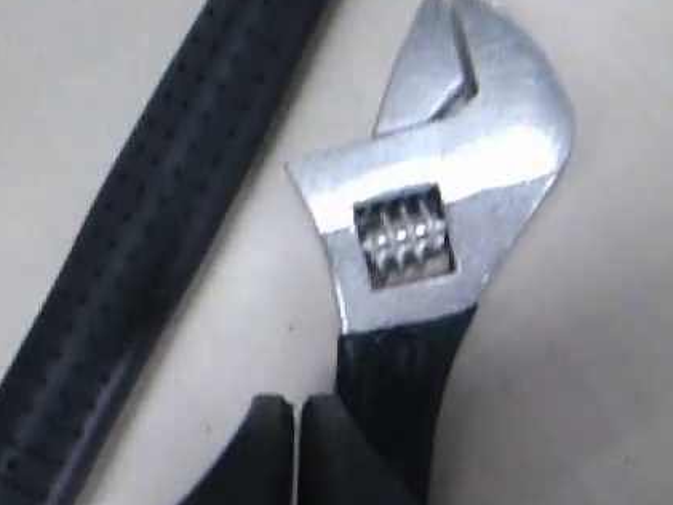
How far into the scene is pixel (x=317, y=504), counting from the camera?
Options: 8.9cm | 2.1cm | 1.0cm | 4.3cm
8.9cm

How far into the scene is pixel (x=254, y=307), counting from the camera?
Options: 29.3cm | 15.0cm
15.0cm

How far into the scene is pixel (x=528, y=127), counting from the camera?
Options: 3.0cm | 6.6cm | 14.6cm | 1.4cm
14.6cm

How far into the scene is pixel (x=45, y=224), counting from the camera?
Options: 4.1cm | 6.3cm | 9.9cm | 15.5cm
15.5cm

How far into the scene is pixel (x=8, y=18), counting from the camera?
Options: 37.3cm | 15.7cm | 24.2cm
15.7cm

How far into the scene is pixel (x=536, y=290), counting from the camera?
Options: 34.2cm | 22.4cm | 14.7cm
14.7cm

